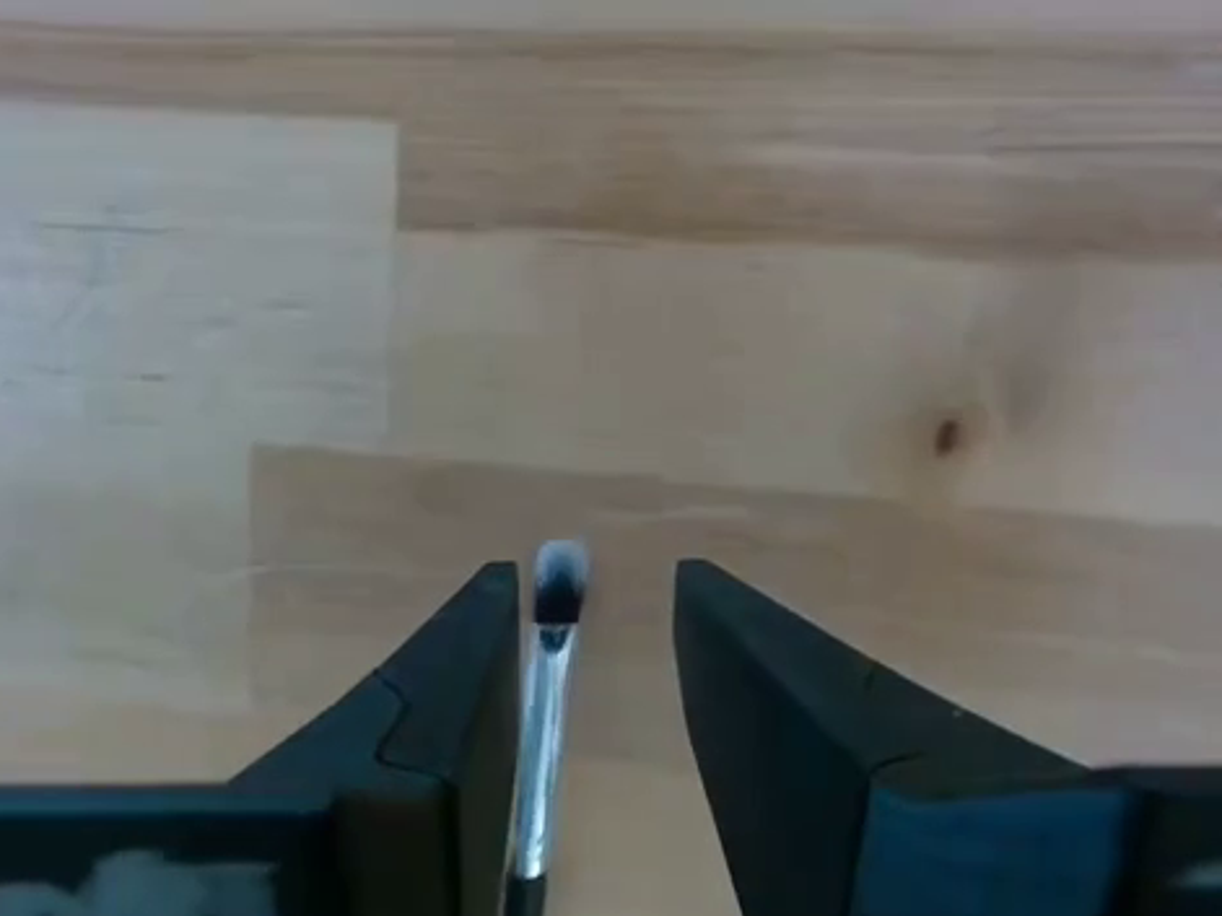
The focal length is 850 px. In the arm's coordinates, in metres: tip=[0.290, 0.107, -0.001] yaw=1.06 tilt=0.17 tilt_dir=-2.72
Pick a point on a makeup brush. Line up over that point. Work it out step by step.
Makeup brush: at (543, 681)
Where the gripper would land: (618, 569)
Gap right in the image ≈ -0.010 m
Gap up in the image ≈ -0.018 m
Image right, in the arm's axes = (cos(yaw), sin(yaw)) = (cos(1.06), sin(1.06)) = (0.489, 0.872)
Image up, in the arm's axes = (-sin(yaw), cos(yaw)) = (-0.872, 0.489)
Move = gap right * image right + gap up * image up = -0.010 * (0.489, 0.872) + (-0.018) * (-0.872, 0.489) = (0.011, -0.018) m
Goal = tip + move = (0.290, 0.107) + (0.011, -0.018) = (0.301, 0.089) m
Length of the move = sqrt(0.011^2 + (-0.018)^2) = 0.021 m
Lined up already (within 0.02 m)? 0.021 >= 0.02, so no
